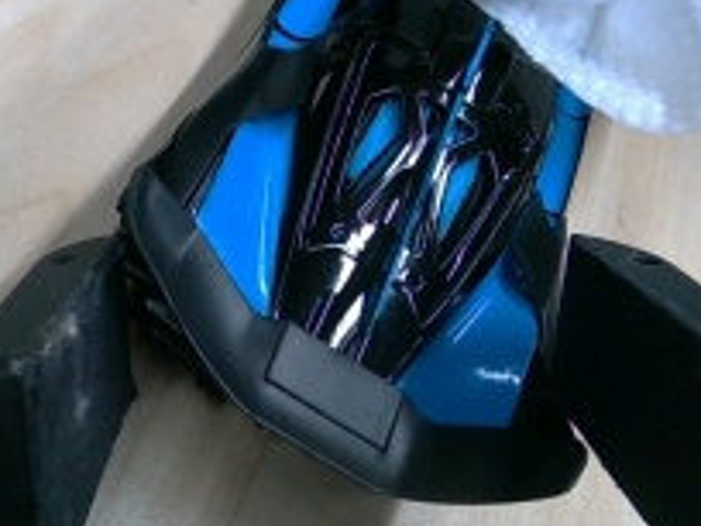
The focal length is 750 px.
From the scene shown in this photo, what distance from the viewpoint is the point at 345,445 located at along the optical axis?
0.084 meters

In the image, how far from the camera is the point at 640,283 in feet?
0.262

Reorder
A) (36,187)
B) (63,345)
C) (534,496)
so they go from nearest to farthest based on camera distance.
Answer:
(63,345), (534,496), (36,187)

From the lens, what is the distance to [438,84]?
0.336 ft

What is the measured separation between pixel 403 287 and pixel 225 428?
41mm

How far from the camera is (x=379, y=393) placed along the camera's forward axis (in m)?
0.084

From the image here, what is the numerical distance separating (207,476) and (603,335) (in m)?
0.060

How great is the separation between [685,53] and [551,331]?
73 millimetres

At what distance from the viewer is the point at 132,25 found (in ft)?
0.450

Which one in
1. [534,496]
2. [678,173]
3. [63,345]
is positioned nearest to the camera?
[63,345]

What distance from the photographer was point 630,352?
0.265 feet

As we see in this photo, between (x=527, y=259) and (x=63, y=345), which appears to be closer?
(x=63, y=345)

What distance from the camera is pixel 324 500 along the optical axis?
11.7 cm

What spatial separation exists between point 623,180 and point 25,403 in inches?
6.19

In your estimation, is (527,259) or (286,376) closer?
(286,376)

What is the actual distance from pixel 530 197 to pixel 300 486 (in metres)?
0.055

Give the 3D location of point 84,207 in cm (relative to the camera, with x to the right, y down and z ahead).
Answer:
(-4.4, -0.9, 11.8)

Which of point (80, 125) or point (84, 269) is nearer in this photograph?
point (84, 269)

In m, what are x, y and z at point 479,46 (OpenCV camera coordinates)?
(0.020, -0.035, 0.121)

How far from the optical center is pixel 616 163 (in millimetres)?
186

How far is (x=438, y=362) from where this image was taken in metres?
0.090

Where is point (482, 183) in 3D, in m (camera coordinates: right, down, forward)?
(0.017, -0.011, 0.101)

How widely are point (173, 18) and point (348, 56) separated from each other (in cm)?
5.7
